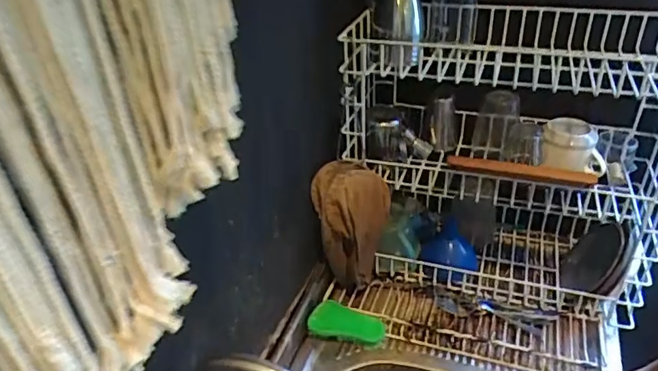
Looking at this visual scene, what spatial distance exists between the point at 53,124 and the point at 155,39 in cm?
8.6

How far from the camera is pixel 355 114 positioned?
82.5 centimetres

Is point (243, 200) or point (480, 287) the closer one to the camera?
point (243, 200)

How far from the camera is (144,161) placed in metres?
0.352

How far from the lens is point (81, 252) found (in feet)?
1.036

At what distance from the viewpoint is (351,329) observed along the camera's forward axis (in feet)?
2.728

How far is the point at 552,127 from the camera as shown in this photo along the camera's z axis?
824 millimetres

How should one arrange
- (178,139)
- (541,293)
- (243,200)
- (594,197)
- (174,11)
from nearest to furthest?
(174,11) → (178,139) → (243,200) → (594,197) → (541,293)

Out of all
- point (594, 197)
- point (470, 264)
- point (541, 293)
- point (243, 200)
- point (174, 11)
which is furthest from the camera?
point (470, 264)

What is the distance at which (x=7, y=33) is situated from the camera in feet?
0.809

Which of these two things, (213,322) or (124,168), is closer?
(124,168)

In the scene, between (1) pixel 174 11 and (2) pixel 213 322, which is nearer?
(1) pixel 174 11

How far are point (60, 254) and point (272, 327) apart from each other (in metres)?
0.500

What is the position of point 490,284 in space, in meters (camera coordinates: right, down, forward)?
(0.277, 0.170, 0.888)

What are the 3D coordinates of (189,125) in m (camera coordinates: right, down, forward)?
(-0.100, -0.042, 0.369)

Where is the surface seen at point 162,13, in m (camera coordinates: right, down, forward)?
(-0.104, -0.107, 0.323)

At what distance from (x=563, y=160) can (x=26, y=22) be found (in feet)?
2.583

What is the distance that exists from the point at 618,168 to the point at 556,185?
7.25 inches

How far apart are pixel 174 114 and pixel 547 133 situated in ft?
2.120

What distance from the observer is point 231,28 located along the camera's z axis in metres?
0.401

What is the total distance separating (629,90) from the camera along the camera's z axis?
2.220 feet

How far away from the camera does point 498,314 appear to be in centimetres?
85.7

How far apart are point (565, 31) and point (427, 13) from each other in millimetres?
224
